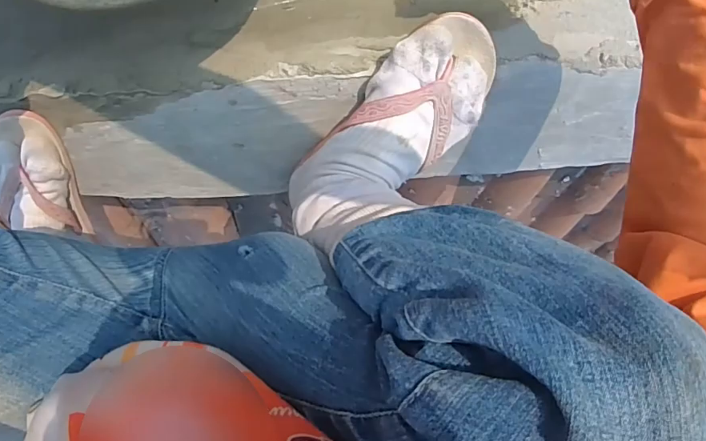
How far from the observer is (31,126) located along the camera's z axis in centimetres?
38.1

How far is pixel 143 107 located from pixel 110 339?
0.212 meters

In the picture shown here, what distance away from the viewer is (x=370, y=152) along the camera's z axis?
1.284ft

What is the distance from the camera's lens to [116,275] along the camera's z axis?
12.49 inches

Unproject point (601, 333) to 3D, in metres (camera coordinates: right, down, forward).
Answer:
(0.089, 0.043, 0.158)

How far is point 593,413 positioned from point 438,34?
30.4 cm

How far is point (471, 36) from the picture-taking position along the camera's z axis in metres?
0.373

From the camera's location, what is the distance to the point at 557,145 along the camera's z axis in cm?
51.0

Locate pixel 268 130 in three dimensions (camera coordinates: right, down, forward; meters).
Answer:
(-0.077, -0.081, 0.439)

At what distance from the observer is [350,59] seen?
0.394 meters

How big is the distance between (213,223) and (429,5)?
0.499 m

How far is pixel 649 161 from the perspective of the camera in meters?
0.300

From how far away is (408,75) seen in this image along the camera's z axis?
370 millimetres

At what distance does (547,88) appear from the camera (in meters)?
0.429

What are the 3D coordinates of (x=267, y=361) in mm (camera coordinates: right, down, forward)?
(-42, 73, 242)

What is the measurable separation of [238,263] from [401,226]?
0.365 feet

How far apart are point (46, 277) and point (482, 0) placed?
0.443 m

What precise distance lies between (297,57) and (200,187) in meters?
0.188
